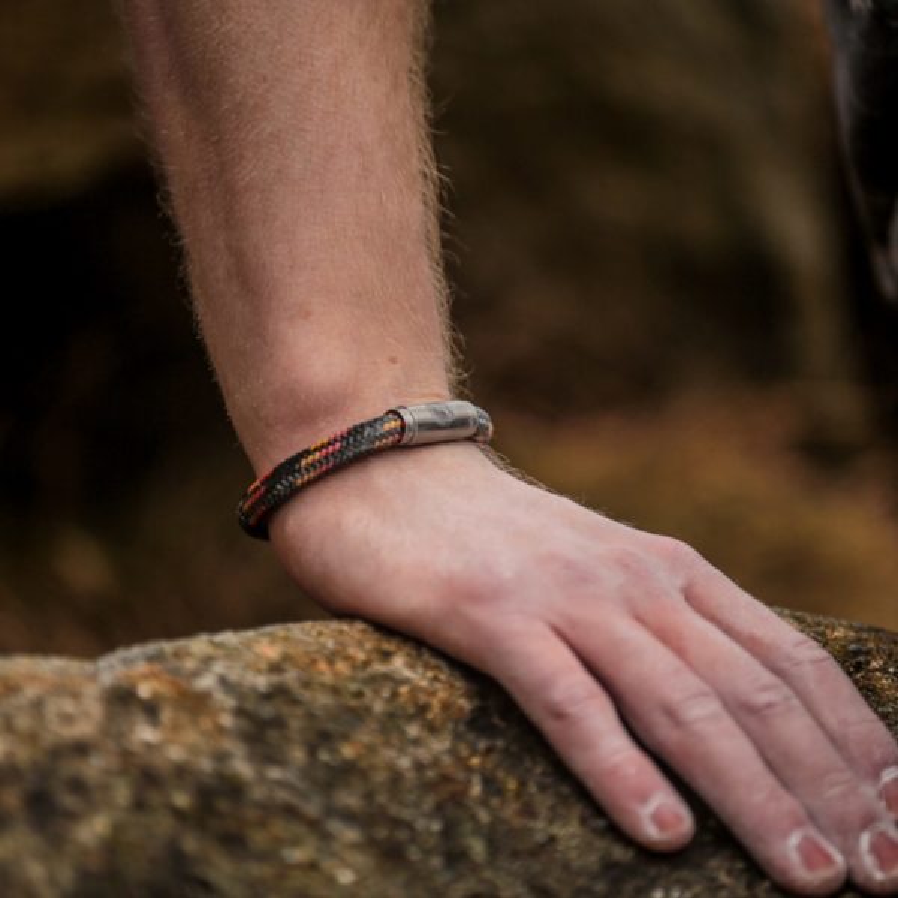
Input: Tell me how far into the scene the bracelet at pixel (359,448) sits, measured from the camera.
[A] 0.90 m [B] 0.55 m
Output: [B] 0.55 m
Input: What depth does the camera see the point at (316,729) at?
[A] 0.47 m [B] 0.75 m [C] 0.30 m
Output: [A] 0.47 m
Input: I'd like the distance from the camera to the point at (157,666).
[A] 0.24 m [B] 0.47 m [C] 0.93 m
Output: [B] 0.47 m
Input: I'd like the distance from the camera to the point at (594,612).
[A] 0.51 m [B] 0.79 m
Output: [A] 0.51 m
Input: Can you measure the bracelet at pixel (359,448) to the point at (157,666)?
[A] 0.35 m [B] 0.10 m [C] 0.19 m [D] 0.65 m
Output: [B] 0.10 m
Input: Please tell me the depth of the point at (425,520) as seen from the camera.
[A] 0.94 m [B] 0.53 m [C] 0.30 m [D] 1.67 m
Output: [B] 0.53 m
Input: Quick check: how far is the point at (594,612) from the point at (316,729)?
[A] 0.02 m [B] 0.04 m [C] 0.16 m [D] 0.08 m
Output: [D] 0.08 m
